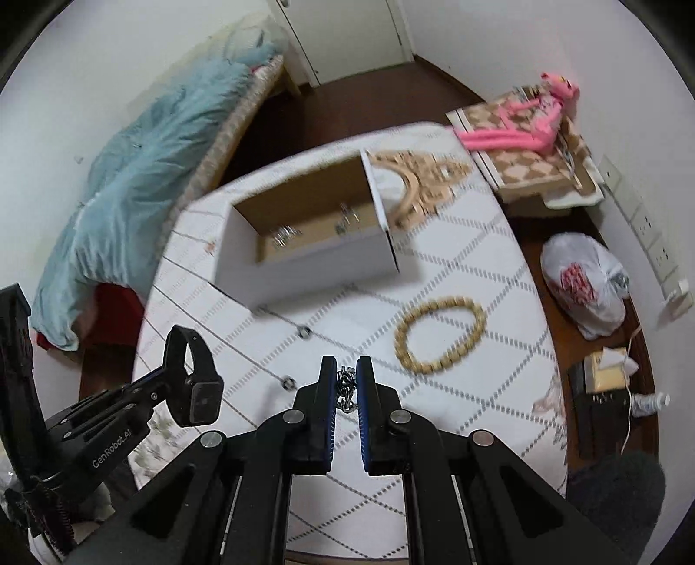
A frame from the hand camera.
Which is closer to where the photo was taken from, the spot at (160,361) or the spot at (457,369)? Answer in a sentence.
=> Of the spot at (160,361) and the spot at (457,369), the camera is closer to the spot at (457,369).
distance the spot at (322,414) and the spot at (237,92)
(in inches) Answer in a sentence.
=> Measured point to point, the spot at (322,414) and the spot at (237,92) are 48.0 inches apart.
Can you tell how far the spot at (322,414) is from the camera in inches? Answer in a sentence.
=> In camera coordinates, the spot at (322,414) has a depth of 3.1 inches.
How far off is the spot at (186,128) from whoever took this picture in inches? Answer in a sentence.
=> The spot at (186,128) appears at a camera distance of 22.3 inches.
Checking: how far is the spot at (196,243) from my camera right now in inches? Answer in a sentence.
=> The spot at (196,243) appears at a camera distance of 16.4 inches.
Where along the depth axis is the spot at (166,297), counting from the camera in inches? Answer in a sentence.
=> From the lens, the spot at (166,297) is about 15.0 inches away.
I want to know how far the spot at (237,92) is from the camera. (in inches) Tell me briefly.
=> The scene depth at the spot at (237,92) is 31.6 inches.
Calculate the distance from the spot at (196,243) to the spot at (160,361). (in inches) Answer in a sentence.
=> A string stretched from the spot at (196,243) to the spot at (160,361) would measure 8.4 inches.
